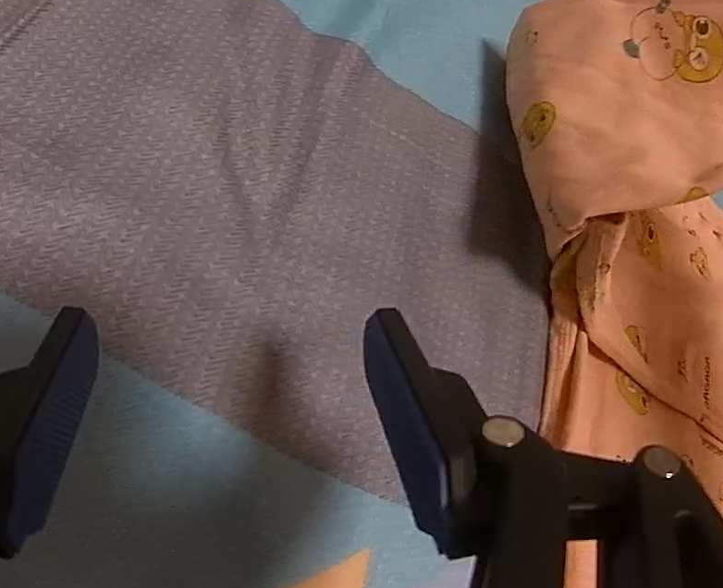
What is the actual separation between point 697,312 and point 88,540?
331 mm

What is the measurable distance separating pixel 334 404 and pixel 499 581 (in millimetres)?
121

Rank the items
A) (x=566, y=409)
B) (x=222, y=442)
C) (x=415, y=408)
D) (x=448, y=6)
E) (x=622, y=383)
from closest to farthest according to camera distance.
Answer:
(x=415, y=408) → (x=222, y=442) → (x=566, y=409) → (x=622, y=383) → (x=448, y=6)

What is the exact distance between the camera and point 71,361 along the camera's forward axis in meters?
0.096

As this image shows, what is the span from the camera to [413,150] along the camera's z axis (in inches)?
9.13

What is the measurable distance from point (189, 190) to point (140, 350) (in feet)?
0.184

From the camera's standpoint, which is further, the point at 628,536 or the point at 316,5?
the point at 316,5

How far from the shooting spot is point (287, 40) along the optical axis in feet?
0.711

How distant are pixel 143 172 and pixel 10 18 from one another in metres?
0.081

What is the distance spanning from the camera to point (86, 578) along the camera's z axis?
0.126m

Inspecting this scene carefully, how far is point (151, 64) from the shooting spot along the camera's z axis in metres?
0.182

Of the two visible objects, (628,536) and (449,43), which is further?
(449,43)

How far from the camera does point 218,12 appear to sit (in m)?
0.204

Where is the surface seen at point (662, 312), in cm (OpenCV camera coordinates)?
(16.8, 1.8, 28.6)

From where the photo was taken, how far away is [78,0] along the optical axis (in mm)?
173

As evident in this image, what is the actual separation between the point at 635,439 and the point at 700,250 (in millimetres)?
163

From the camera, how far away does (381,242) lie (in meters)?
0.208

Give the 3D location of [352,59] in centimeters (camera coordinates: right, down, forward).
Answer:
(-0.2, -10.0, 23.1)

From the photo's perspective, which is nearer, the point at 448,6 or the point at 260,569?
the point at 260,569

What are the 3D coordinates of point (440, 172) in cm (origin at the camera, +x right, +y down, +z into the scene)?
(3.4, -5.0, 23.6)

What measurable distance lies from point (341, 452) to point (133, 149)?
119 mm

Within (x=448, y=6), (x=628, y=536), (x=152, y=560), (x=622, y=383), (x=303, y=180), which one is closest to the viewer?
(x=628, y=536)

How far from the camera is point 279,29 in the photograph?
0.712 ft
